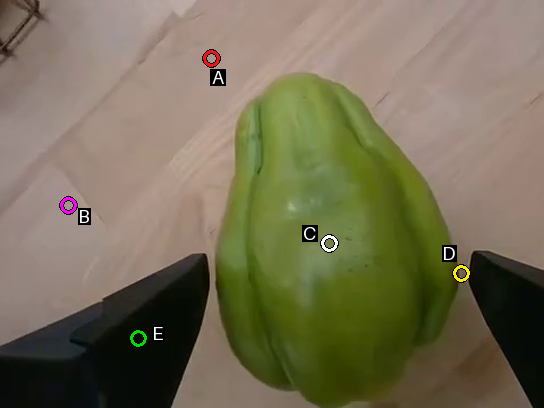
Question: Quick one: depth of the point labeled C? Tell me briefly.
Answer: 3.4 inches or so.

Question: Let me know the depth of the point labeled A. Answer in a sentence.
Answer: It's roughly 6.5 inches from the lens.

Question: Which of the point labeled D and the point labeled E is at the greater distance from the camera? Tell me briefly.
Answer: Probably the point labeled D.

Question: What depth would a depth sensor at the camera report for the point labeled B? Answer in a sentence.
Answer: It's 6.9 inches away.

